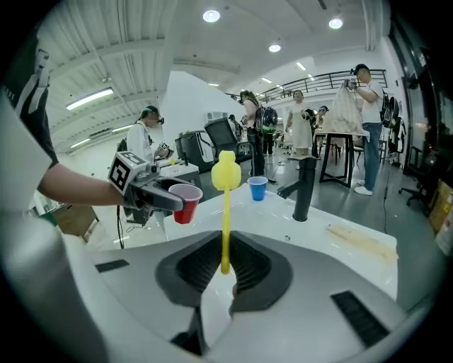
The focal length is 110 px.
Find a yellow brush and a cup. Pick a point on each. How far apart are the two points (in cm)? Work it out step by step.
Yellow brush: pixel (225, 206), depth ≈ 12.4 cm
Cup: pixel (187, 213), depth ≈ 21.9 cm
Offset in the image plane ≈ 9.4 cm
Depth offset = 21.9 − 12.4 = 9.5 cm
Straight-line distance = √(offset in the image plane² + depth offset²) = √(9.4² + 9.5²) = 13.4 cm
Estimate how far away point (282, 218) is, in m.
0.291
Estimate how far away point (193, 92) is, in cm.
293.3
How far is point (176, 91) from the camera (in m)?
2.477
